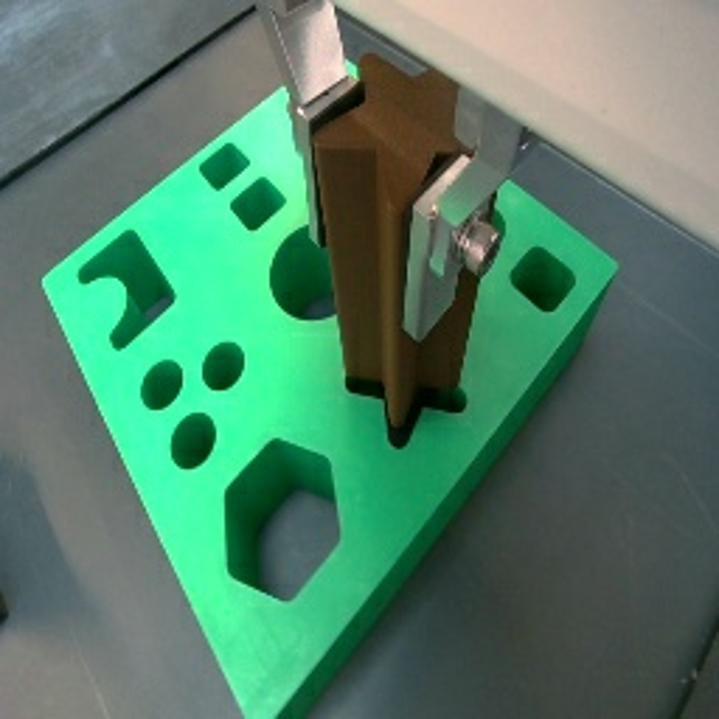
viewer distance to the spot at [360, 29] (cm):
41.7
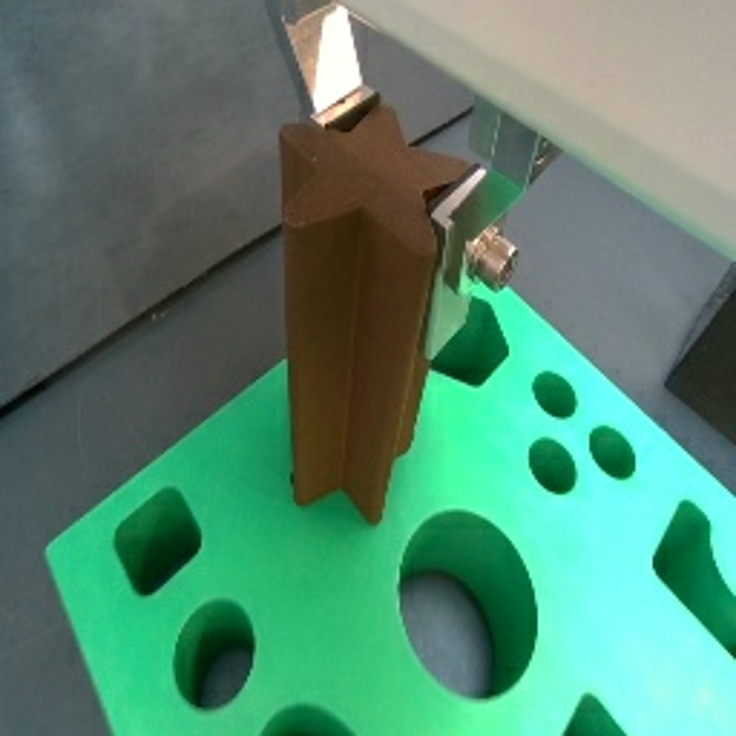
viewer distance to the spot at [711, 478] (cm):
20.4
